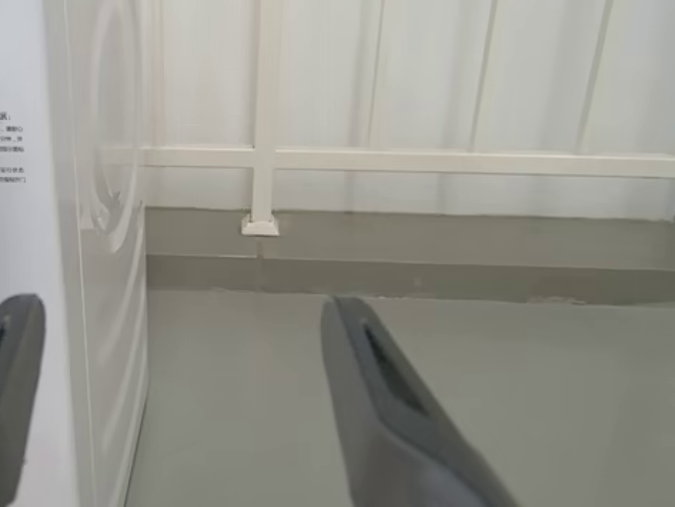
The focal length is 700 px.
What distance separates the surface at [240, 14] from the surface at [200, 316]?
0.61 m

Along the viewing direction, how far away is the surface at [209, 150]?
1.40 m

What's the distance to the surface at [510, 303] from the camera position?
1.42 m

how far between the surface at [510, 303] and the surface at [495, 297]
0.03 m

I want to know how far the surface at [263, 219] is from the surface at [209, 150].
0.18 m

